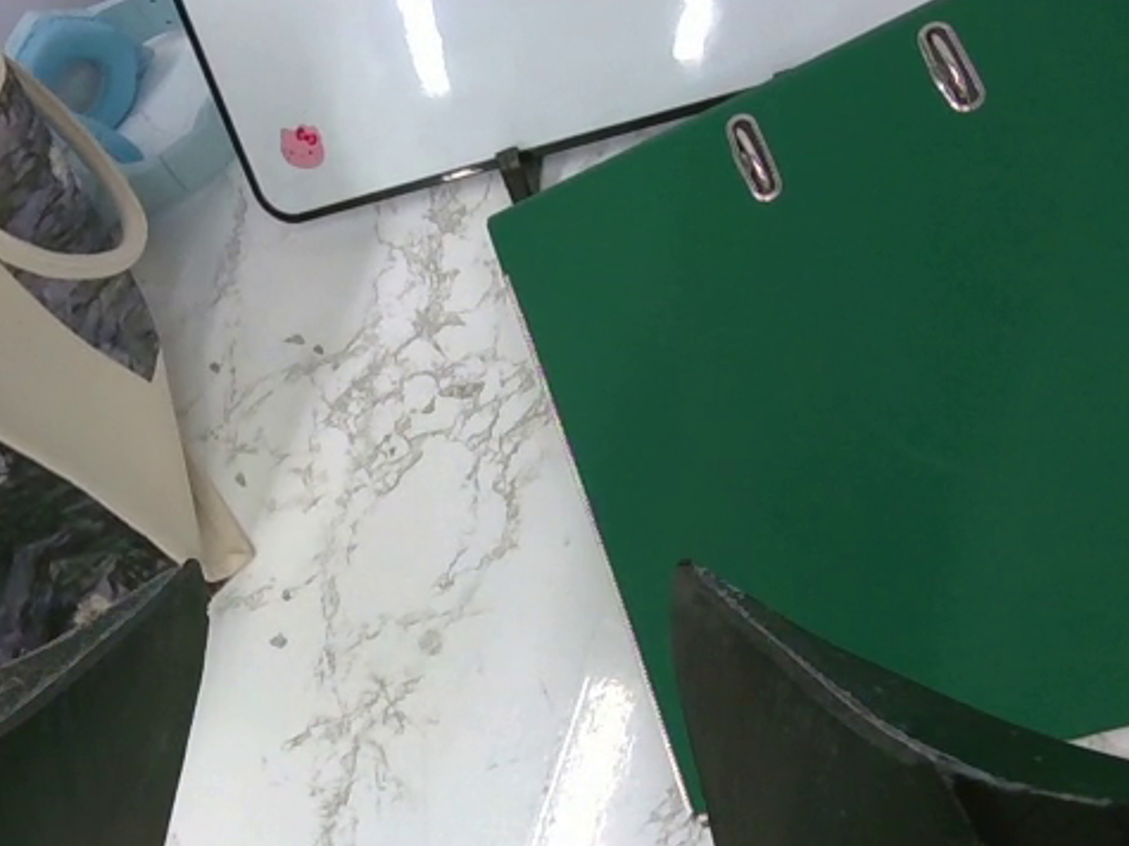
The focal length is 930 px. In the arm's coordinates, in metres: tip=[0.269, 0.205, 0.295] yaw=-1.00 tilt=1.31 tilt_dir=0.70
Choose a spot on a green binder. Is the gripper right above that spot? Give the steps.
Green binder: pixel (897, 393)
Where the gripper would land: (754, 754)
Offset right in the picture ≈ 0.080 m
Offset up in the picture ≈ 0.127 m
Picture right, in the arm's axes = (cos(yaw), sin(yaw)) = (cos(-1.00), sin(-1.00)) = (0.540, -0.841)
Picture up, in the arm's axes = (-sin(yaw), cos(yaw)) = (0.841, 0.540)
Move = offset right × picture right + offset up × picture up = 0.080 × (0.540, -0.841) + 0.127 × (0.841, 0.540) = (0.150, 0.001) m
New position = tip + move = (0.269, 0.205) + (0.150, 0.001) = (0.419, 0.206) m
Distance to move = √(0.150² + 0.001²) = 0.150 m
Lined up (within 0.02 m)? 0.150 ≥ 0.02, so no
